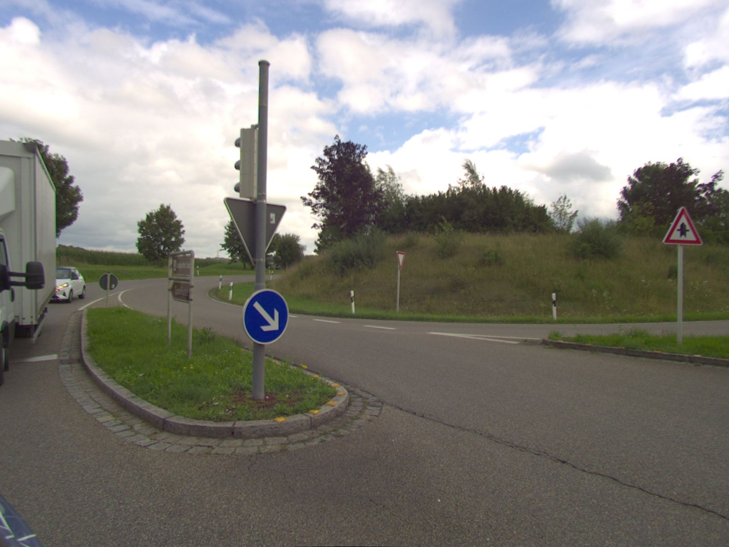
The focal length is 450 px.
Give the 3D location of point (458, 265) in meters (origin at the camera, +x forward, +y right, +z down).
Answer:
(25.20, 5.18, -0.42)

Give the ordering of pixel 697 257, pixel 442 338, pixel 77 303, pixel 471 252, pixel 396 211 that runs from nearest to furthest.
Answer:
pixel 442 338
pixel 77 303
pixel 471 252
pixel 697 257
pixel 396 211

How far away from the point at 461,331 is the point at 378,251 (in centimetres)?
1441

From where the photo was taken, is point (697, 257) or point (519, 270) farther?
point (697, 257)

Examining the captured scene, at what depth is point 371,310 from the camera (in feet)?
73.1

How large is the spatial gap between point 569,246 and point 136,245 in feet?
162

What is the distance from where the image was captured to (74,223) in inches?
1636

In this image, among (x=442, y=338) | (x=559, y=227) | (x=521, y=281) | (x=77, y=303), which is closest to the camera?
(x=442, y=338)

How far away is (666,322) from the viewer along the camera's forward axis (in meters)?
17.1

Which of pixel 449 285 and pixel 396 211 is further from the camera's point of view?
pixel 396 211

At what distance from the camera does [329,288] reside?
86.8 ft

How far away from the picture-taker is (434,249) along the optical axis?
28.2 meters

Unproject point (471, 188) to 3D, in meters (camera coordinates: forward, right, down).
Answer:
(36.57, 8.53, -6.59)

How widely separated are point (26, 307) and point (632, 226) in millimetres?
46411

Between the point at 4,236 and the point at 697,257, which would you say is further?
the point at 697,257

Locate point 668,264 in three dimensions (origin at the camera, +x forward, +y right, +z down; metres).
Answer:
(27.65, 18.10, -0.51)

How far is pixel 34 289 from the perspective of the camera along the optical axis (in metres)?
7.70

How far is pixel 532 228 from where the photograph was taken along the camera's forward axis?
1386 inches

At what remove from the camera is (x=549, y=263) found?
25.1 m

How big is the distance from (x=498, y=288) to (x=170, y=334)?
56.6ft

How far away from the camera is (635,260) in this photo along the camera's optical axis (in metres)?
27.2

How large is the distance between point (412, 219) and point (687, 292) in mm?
21554

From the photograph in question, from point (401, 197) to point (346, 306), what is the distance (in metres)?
20.3
